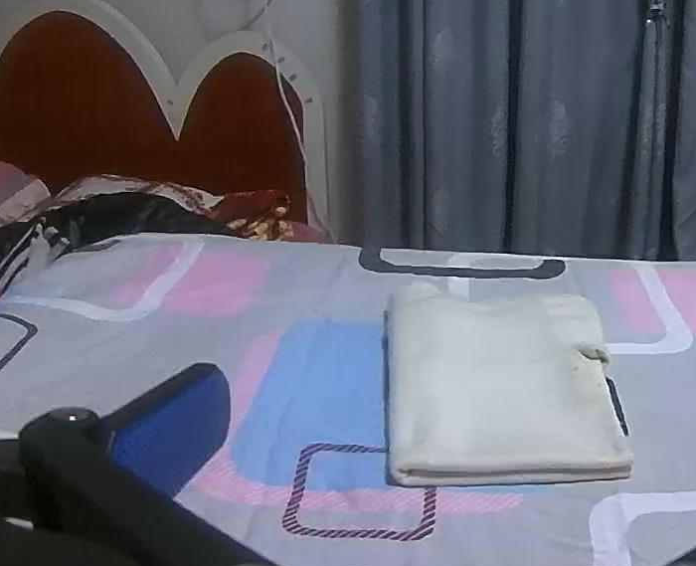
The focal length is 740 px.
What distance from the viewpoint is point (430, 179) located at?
66.73 inches

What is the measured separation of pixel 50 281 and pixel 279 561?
1.732 feet

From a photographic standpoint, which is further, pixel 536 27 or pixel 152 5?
pixel 152 5

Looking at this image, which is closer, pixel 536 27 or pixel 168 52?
pixel 536 27

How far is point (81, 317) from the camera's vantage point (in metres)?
0.80

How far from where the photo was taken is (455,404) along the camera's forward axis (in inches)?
23.19

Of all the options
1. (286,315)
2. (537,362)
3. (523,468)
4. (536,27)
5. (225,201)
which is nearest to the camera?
(523,468)

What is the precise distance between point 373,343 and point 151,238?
0.39m

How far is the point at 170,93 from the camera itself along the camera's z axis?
181.5cm

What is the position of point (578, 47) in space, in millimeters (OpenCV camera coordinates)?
(516, -534, 1564)

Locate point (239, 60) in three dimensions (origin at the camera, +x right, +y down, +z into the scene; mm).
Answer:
(-277, -535, 1749)

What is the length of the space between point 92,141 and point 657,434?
5.540 feet

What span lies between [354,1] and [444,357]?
4.261ft

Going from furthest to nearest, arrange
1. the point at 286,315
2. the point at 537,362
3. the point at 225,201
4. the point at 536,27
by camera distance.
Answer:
the point at 225,201, the point at 536,27, the point at 286,315, the point at 537,362

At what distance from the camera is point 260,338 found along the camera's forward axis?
30.50 inches

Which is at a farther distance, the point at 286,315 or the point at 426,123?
the point at 426,123

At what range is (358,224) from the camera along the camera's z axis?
1851mm

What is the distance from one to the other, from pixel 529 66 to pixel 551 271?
0.85 meters

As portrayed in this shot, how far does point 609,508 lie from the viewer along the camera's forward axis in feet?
1.67

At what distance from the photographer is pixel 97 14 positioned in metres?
1.79

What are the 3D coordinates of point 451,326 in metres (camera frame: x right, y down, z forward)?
(0.095, 0.041, 0.682)

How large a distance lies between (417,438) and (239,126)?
1377 mm

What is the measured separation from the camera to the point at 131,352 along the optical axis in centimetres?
74.4
